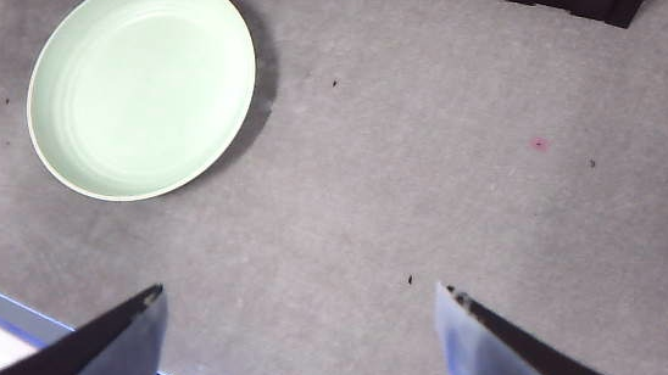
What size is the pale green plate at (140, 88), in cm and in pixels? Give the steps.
True size ≈ 20.0 cm
Opposite edges: (54, 175), (228, 1)
Size in pixels = √((228 − 54)² + (175 − 1)²) = 246 px
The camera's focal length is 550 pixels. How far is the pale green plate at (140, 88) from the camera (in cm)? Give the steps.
Depth = focal length × true size / size in pixels = 550 × 20.0 / 246 = 44.7 cm
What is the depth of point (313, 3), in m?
0.458
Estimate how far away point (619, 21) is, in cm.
39.6
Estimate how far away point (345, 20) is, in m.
0.448
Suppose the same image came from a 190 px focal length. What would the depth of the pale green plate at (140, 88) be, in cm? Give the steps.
Depth = focal length × true size / size in pixels = 190 × 20.0 / 246 = 15.4 cm
